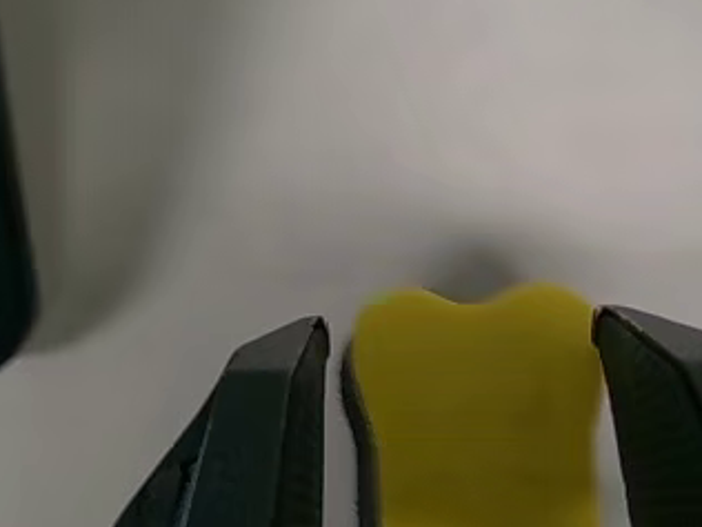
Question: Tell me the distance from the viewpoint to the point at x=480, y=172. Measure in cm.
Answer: Close to 11.3 centimeters.

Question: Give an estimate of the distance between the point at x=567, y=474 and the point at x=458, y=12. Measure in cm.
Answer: 5.7 centimeters or so.

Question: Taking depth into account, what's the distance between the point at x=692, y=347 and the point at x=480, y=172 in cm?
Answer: About 4.0 centimeters apart.

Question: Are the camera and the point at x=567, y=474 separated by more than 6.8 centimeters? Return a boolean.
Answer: true

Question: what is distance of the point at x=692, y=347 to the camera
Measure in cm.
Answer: 8.2 centimeters, roughly.

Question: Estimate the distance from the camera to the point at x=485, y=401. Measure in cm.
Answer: 9.7 centimeters, roughly.

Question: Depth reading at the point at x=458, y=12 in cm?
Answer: Close to 10.8 centimeters.

